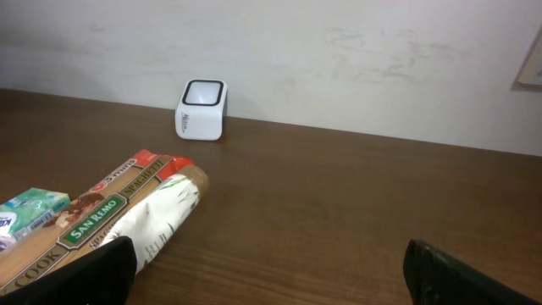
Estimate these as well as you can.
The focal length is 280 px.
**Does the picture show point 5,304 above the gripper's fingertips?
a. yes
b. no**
b

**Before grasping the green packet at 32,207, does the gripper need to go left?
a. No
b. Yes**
b

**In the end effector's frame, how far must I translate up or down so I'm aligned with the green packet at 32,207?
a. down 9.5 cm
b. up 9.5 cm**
a

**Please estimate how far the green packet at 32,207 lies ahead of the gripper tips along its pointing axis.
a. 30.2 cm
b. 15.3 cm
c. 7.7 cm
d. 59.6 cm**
b

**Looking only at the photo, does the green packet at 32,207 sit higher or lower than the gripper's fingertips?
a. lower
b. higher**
b

